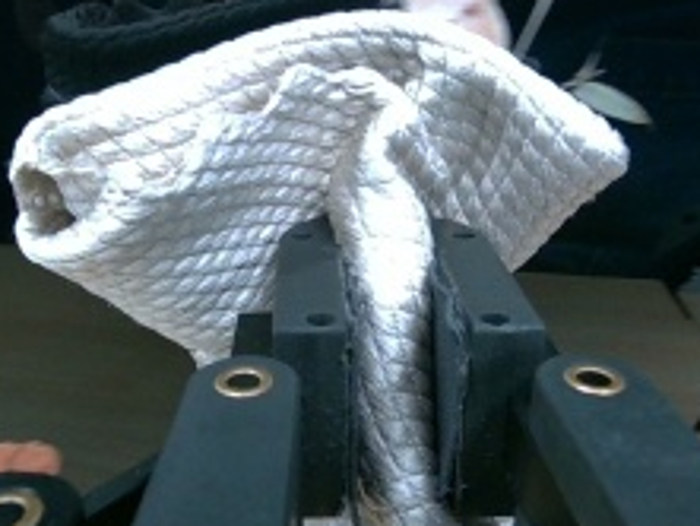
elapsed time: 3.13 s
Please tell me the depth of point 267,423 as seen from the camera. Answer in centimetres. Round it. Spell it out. Seven centimetres
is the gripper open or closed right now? it's closed around a fold of the white fabric.
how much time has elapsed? 3.13 seconds have elapsed.
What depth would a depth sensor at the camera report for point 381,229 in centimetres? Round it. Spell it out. Ten centimetres
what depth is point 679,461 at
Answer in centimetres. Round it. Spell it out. Six centimetres
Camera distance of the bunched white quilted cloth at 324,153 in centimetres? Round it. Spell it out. Eleven centimetres
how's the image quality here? a bit soft and low-res, with bright highlights
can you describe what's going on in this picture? a dark two-jawed gripper is pinching a white, quilted-looking piece of fabric, which fans out above the jaws. behind it there's a dark background with a pale green leaf shape at the upper right, and a brownish surface lower down.
